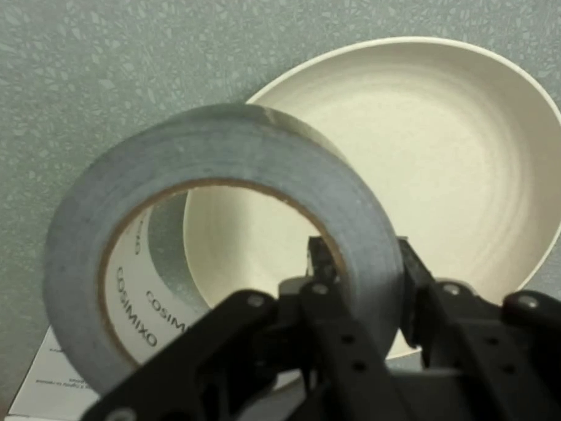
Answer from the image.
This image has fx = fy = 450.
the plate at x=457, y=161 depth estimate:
0.305 m
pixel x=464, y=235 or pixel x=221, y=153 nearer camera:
pixel x=221, y=153
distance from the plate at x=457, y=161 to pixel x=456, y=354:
0.229 m
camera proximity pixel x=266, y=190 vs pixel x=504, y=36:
pixel x=266, y=190
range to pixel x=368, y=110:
0.280 m
